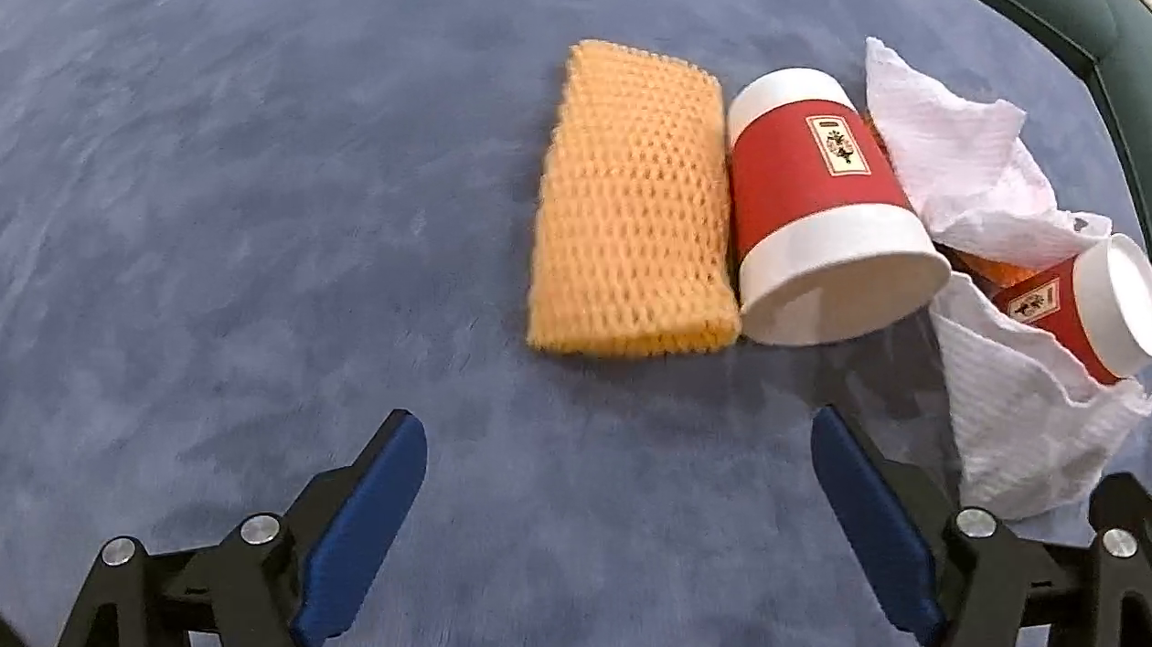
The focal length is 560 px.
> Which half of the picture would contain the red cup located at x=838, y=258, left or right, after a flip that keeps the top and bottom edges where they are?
Left.
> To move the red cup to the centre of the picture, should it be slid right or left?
Left.
